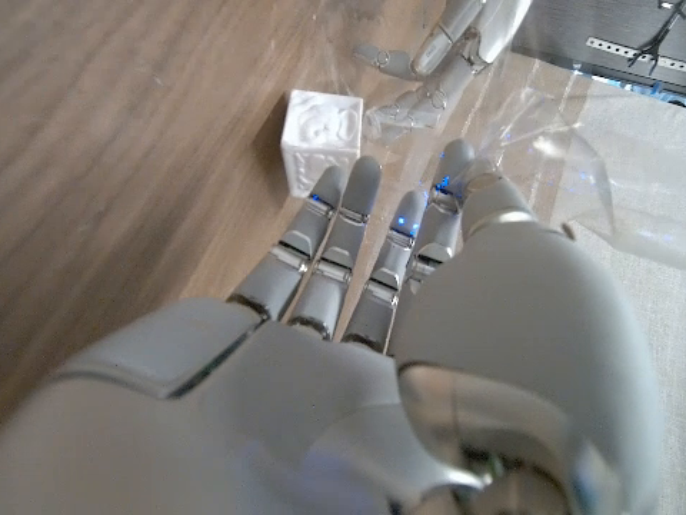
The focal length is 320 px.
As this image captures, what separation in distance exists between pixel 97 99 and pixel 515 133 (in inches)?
36.11

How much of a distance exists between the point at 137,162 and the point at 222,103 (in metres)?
0.06

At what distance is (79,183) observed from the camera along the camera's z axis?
0.470 feet

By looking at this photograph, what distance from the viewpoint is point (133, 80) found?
0.15 metres

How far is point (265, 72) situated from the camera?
8.87 inches

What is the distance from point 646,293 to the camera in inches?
22.81

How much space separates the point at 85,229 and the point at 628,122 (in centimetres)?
115.9

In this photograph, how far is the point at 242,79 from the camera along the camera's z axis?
0.683ft

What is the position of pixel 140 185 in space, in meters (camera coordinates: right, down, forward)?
(-0.093, -0.031, 0.167)

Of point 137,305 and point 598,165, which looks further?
point 598,165

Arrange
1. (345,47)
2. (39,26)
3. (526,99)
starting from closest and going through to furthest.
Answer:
(39,26) < (345,47) < (526,99)

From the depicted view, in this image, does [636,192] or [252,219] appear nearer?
[252,219]

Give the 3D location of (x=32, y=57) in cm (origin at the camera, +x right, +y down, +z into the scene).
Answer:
(-9.9, -5.9, 12.2)

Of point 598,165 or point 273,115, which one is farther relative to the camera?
point 598,165

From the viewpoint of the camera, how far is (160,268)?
191 millimetres

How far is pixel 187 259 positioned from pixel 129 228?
0.04 meters

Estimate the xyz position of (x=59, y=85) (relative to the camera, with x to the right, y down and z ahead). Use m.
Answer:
(-0.097, -0.055, 0.130)

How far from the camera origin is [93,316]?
16.3 centimetres

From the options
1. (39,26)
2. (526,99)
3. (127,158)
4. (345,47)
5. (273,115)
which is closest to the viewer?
(39,26)

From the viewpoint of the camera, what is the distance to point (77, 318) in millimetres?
156

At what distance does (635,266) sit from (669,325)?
126 mm

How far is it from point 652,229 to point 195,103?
91.4 centimetres

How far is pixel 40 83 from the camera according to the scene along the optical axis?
0.410 ft
